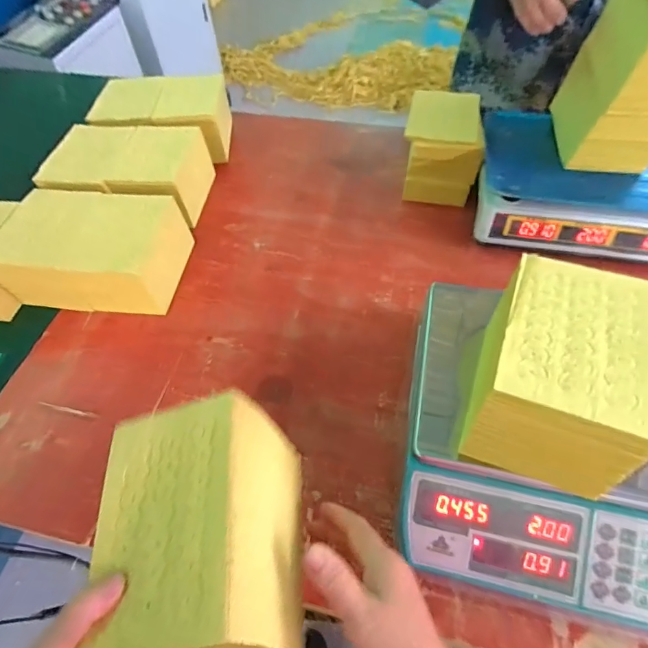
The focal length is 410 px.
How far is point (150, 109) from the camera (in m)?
0.775
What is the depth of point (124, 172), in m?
0.693
